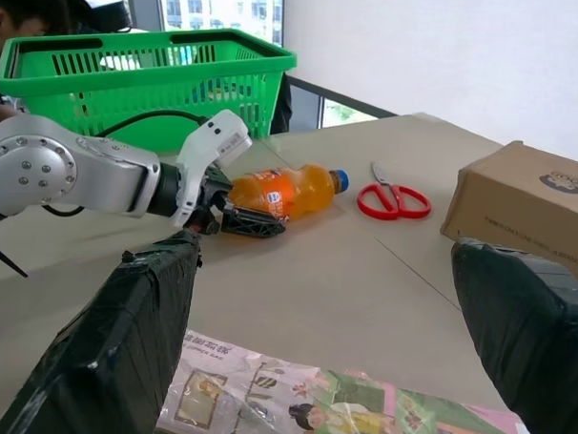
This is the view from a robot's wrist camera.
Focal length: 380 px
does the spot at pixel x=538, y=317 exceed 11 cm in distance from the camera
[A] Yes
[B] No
[B] No

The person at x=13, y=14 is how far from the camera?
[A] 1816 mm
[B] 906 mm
[B] 906 mm

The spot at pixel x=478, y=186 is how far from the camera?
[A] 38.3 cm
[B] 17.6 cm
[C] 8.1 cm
[A] 38.3 cm

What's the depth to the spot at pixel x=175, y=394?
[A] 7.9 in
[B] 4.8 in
[A] 7.9 in

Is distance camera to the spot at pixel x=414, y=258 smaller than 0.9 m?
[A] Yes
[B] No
[A] Yes

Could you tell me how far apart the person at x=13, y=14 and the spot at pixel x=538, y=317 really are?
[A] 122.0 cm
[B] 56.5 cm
[A] 122.0 cm

